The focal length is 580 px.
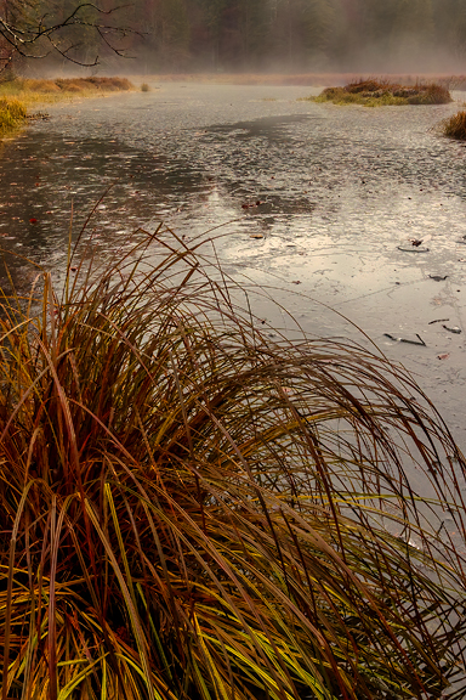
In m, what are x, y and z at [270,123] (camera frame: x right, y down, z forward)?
(1.13, -6.97, 16.89)

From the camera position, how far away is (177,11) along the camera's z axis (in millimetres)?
54165

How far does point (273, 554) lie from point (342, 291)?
3094 mm

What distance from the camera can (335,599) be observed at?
1.62 m

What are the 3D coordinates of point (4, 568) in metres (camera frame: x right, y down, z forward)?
(-0.50, 0.46, 1.45)

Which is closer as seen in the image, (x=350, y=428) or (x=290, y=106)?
(x=350, y=428)

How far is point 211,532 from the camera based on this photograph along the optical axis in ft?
5.05

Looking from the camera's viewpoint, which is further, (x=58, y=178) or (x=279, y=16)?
(x=279, y=16)

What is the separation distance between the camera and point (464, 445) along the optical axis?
8.40 ft

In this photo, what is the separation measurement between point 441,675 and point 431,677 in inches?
1.1

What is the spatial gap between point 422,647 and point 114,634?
2.74ft

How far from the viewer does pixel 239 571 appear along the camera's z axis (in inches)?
54.3

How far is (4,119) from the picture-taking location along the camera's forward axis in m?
14.2

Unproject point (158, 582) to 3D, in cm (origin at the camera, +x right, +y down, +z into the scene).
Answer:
(-14, 43, 123)

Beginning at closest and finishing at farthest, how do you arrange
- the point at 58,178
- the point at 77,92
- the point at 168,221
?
1. the point at 168,221
2. the point at 58,178
3. the point at 77,92

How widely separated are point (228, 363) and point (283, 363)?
42 centimetres

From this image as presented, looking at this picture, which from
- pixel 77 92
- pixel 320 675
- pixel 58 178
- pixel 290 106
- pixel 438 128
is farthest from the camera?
pixel 77 92

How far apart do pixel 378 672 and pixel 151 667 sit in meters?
0.64

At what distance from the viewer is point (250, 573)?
4.87 ft

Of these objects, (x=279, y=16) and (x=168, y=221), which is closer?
(x=168, y=221)

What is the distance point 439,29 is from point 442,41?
1333 mm

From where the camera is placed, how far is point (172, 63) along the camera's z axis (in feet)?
192

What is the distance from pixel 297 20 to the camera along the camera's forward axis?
54276 millimetres
